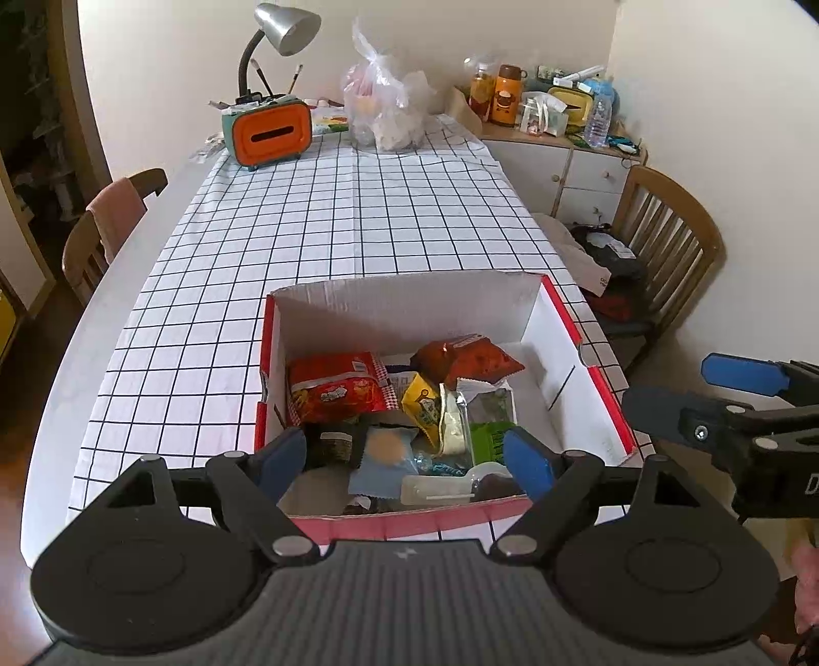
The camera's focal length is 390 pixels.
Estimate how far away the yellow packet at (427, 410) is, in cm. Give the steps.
Real size ≈ 3.2 cm
Opposite edges: (414, 422), (440, 400)
Size in pixels = √((440 − 414)² + (422 − 400)²) = 34 px
Distance = focal length × real size ÷ size in pixels = 390 × 3.2 ÷ 34 = 36.7 cm
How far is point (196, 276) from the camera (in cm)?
52.5
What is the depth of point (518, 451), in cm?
12.5
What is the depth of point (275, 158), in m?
0.78
